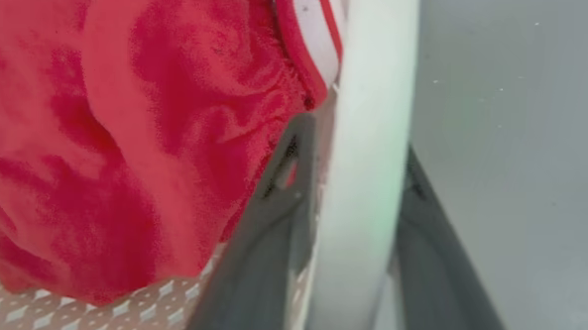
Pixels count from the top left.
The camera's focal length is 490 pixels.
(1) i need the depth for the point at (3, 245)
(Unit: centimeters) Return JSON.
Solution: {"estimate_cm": 22.8}
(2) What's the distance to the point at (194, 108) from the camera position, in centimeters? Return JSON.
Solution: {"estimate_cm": 18.4}
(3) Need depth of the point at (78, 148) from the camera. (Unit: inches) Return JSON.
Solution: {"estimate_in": 8.1}
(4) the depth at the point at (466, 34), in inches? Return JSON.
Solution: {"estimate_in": 9.2}
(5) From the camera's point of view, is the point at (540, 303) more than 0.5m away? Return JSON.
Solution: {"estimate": false}
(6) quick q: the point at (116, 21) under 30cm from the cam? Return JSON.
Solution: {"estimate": true}
